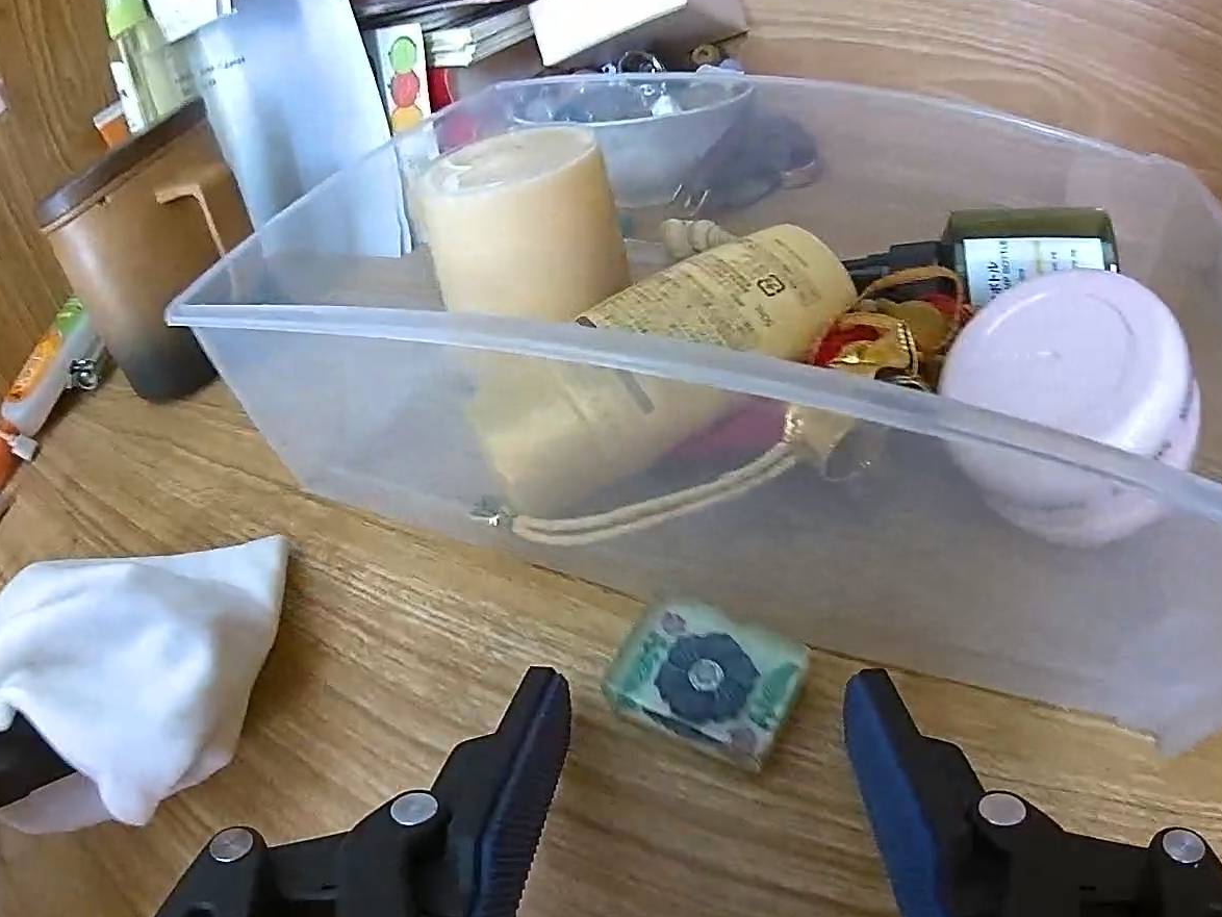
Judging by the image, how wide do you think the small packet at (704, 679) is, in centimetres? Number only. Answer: 3.5
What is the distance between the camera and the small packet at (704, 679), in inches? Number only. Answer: 4.7
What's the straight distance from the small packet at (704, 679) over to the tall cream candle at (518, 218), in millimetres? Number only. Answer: 117
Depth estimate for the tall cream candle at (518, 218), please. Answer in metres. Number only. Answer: 0.141
